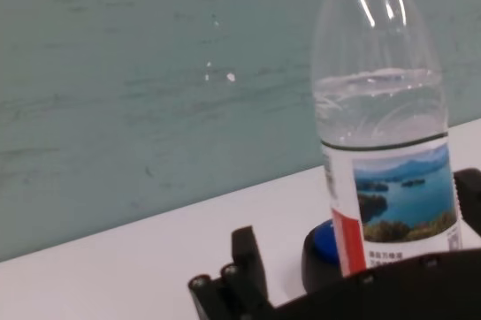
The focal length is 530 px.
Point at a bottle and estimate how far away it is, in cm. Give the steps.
Location: (380, 99)
Edges: (315, 103), (442, 84)
Span in the image = sqrt((442 - 315)**2 + (103 - 84)**2) = 128 px
Actual span ~ 5.9 cm
Distance = focal length * actual span / span in the image = 530 * 5.9 / 128 = 24.4 cm
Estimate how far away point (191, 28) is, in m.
0.54
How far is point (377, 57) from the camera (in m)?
0.24
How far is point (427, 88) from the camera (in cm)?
24.1
